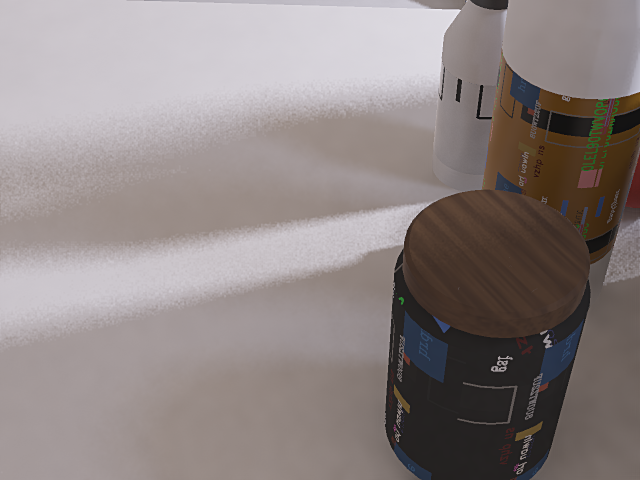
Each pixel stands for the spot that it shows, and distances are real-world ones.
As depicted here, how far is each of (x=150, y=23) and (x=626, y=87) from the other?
44.3 centimetres

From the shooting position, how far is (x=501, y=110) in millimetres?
481

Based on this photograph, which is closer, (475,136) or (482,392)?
(482,392)

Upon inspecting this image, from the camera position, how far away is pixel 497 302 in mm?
382

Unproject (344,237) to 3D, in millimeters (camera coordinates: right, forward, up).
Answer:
(15, 596, 2)

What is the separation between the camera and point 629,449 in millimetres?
484

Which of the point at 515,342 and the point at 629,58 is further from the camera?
the point at 629,58

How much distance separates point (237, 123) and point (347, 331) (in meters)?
0.20

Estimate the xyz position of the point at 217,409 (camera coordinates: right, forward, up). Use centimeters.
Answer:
(-5.3, 50.4, -8.7)

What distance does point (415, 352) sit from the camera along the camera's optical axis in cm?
41.3

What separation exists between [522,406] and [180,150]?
330 mm

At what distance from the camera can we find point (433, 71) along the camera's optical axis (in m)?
0.72

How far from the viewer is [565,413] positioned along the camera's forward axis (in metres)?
0.50

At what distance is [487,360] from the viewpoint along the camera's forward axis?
391mm

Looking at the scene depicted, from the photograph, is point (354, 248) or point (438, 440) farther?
point (354, 248)

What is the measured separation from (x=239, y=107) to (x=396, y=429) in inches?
12.13

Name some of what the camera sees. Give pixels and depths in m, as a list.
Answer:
- jar [483, 335]: 0.387 m

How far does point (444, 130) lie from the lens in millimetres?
606
